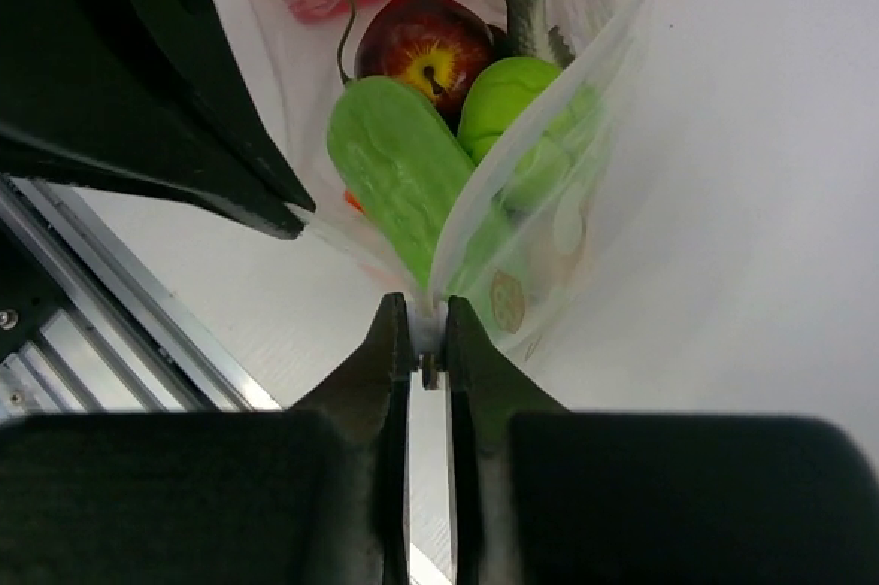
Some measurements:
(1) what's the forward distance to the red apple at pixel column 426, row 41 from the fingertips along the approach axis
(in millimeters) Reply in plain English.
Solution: 177 mm in the pointing direction.
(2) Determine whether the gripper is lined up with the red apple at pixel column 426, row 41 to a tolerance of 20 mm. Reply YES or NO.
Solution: NO
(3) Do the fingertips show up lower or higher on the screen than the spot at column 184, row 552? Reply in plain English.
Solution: In the image, the fingertips appear higher than the spot at column 184, row 552.
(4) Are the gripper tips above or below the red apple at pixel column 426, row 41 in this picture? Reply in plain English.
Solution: The gripper tips appear below the red apple at pixel column 426, row 41 in the picture.
